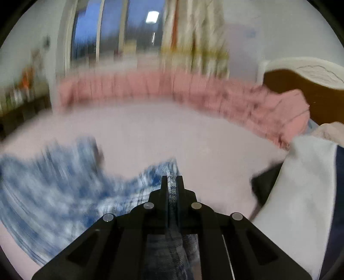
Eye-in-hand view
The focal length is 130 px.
Q: Please report the distance between the lens and the spot at column 257, row 80. Tell me briefly.
A: Estimated at 104.2 cm.
Q: The spot at column 197, row 96 is how far from the camera? Answer in a sentence.
A: The spot at column 197, row 96 sits about 67.3 cm away.
Q: Estimate how far the spot at column 131, row 73 lies from the spot at column 110, row 221 in the physical scene. Tell me briefly.
A: Best guess: 93.3 cm.
